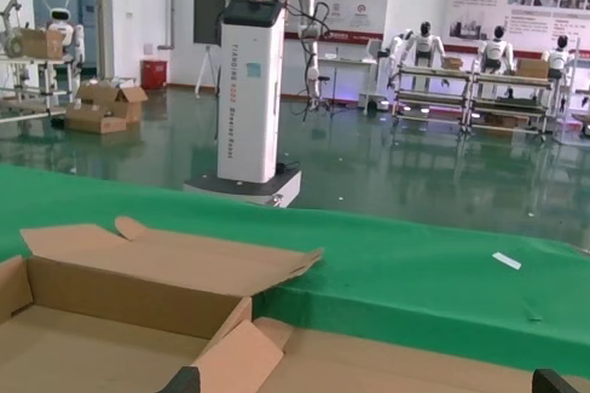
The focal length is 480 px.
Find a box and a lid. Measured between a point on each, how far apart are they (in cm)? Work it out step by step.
Box: pixel (527, 68), depth ≈ 581.9 cm
Lid: pixel (215, 265), depth ≈ 56.8 cm
Difference in the image plane ≈ 298.6 cm
Depth difference = 581.9 − 56.8 = 525.1 cm
Total distance = √(difference in the image plane² + depth difference²) = √(298.6² + 525.1²) = 604.1 cm
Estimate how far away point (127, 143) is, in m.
4.404
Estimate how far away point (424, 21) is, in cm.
630.9
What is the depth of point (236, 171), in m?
2.633
